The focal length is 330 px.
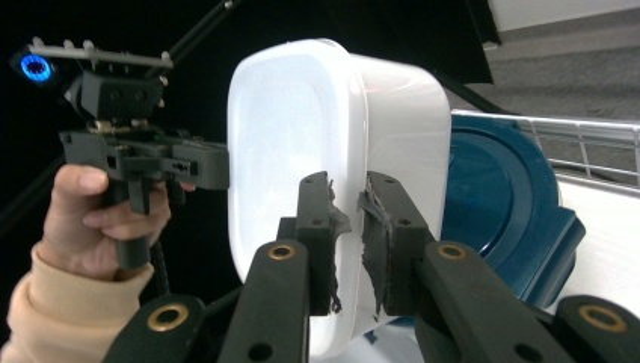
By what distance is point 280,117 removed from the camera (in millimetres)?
168

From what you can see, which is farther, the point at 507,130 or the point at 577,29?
the point at 577,29

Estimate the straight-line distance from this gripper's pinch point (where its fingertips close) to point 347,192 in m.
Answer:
0.006

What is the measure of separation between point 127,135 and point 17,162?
96.7cm

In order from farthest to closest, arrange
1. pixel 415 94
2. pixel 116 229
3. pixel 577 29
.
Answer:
pixel 577 29, pixel 116 229, pixel 415 94

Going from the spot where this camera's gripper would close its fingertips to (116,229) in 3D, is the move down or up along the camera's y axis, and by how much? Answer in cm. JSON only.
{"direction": "down", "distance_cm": 2.9}

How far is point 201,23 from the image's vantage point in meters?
1.063

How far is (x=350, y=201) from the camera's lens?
117 millimetres

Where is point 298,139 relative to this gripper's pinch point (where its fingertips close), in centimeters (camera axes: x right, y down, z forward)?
(-1.9, -2.6, 4.7)

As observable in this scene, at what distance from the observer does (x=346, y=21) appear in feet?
4.495

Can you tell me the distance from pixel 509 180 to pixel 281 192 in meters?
0.124

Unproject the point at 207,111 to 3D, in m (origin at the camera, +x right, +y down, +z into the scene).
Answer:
(-0.387, -0.242, 1.133)

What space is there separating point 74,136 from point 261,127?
0.436 ft

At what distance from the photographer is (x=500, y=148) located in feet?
0.639

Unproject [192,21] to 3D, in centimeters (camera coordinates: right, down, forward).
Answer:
(-41.2, -51.6, 106.0)

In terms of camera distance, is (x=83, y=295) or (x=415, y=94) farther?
(x=83, y=295)

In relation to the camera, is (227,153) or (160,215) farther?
(160,215)

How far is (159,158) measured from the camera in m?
0.201

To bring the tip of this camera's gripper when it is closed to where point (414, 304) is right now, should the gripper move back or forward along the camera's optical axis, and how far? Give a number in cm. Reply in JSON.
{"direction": "back", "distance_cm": 3.5}

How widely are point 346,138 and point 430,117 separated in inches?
2.80

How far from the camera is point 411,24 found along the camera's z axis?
140.8 cm

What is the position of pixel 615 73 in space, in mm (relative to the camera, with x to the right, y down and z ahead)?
(1072, -390, 1183)

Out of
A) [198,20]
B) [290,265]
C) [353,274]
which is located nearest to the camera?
[290,265]

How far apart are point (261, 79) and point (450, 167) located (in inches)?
5.06

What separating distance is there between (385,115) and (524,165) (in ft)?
0.317

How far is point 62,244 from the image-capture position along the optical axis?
0.805ft

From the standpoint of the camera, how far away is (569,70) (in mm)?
1311
